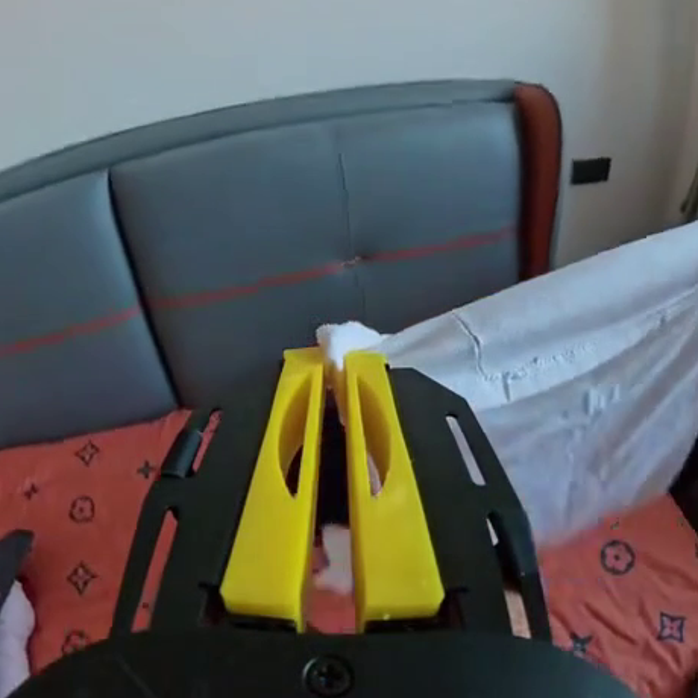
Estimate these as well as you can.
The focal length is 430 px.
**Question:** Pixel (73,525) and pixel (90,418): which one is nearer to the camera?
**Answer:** Pixel (73,525)

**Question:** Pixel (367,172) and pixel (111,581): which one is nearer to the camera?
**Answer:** Pixel (111,581)

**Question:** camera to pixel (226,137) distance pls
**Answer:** Approximately 84.7 centimetres

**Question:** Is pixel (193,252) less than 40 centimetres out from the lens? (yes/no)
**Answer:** No

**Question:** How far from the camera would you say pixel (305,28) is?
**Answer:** Approximately 87.5 centimetres

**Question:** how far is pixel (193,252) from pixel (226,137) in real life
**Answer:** Approximately 27.6 centimetres

